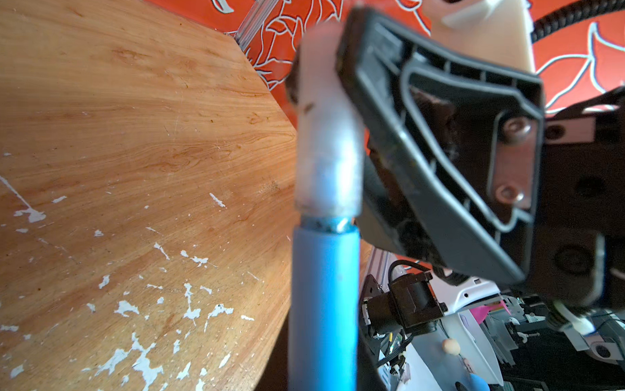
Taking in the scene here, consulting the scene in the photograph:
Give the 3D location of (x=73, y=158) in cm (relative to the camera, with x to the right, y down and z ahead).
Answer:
(-24.8, -3.6, 23.8)

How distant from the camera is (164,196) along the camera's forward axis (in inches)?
11.34

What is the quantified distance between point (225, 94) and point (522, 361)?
5.231 feet

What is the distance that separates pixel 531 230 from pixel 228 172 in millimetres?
384

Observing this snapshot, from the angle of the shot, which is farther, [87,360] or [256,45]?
[256,45]

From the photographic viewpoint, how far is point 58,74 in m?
0.27

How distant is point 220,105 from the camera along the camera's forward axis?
46.1 centimetres

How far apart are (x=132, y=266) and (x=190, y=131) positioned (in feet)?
0.70

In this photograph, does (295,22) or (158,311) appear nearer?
(158,311)

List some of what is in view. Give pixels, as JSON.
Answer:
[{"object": "clear pen cap", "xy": [327, 148]}]

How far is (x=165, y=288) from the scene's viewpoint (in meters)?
0.24

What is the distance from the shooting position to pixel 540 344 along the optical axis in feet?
3.47

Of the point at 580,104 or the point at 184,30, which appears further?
the point at 184,30

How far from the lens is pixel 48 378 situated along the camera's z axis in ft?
0.55

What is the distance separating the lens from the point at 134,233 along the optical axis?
0.25 metres

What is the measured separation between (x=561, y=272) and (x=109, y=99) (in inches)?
16.96

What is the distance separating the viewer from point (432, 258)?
0.09 metres

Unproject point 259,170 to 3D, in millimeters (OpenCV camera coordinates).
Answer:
(-104, -46, 450)
